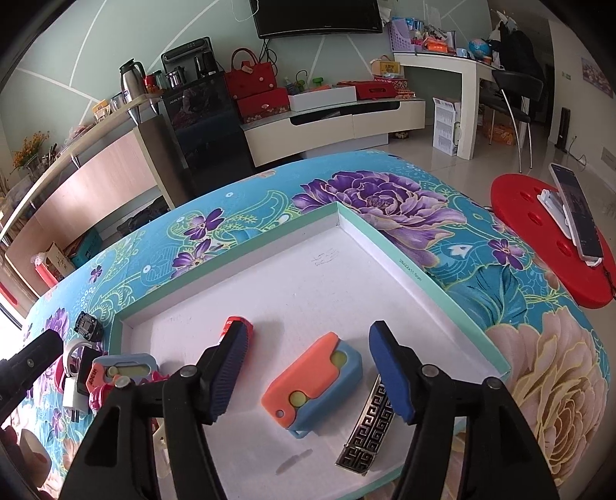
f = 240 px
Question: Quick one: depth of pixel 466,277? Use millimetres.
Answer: 180 millimetres, roughly.

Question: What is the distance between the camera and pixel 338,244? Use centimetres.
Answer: 24.3 centimetres, roughly.

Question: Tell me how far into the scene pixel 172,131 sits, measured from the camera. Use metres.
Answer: Somewhere near 1.104 metres.

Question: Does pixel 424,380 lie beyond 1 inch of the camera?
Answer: Yes.

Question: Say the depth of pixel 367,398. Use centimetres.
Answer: It's 13.8 centimetres away.

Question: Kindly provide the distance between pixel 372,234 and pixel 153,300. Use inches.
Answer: approx 9.4 inches

